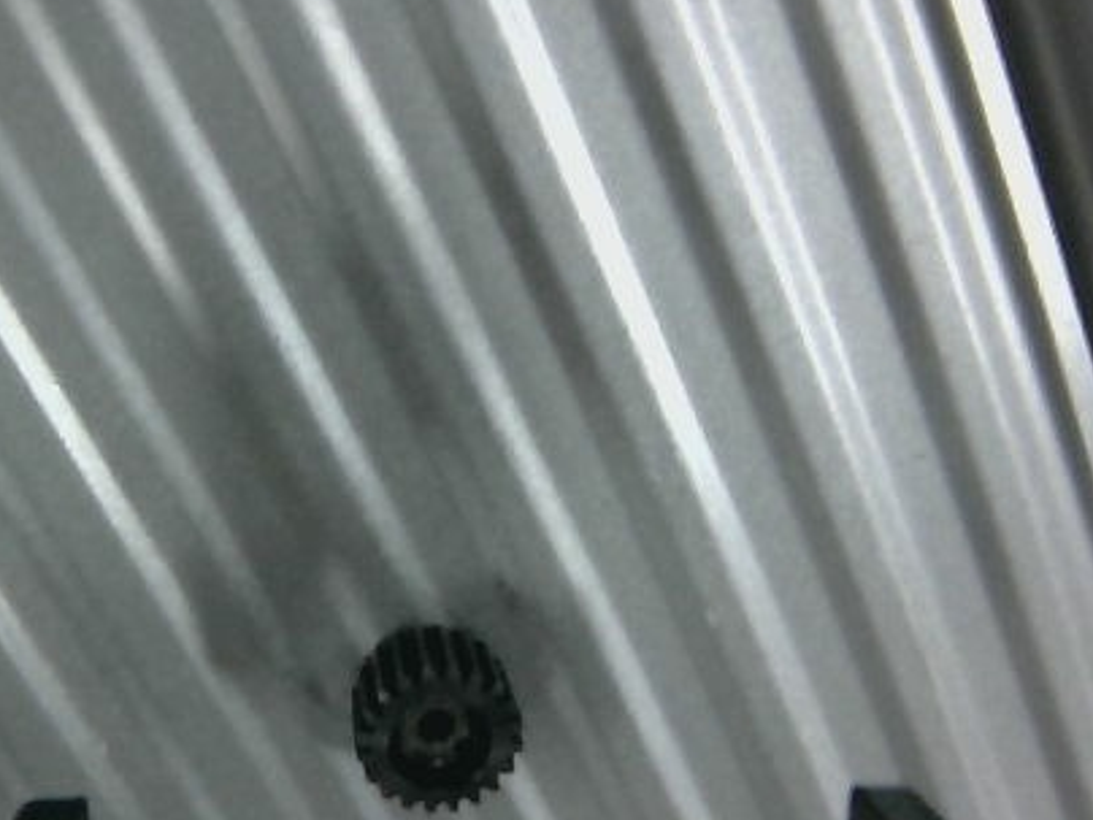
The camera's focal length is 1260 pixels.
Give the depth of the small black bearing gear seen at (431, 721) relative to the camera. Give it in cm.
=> 16.6 cm from the camera.
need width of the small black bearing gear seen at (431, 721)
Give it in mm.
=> I'd put it at 22 mm.
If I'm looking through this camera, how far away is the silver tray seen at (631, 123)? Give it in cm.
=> Depth: 15.2 cm.
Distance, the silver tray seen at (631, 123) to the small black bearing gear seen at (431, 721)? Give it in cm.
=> Straight line: 8.1 cm.
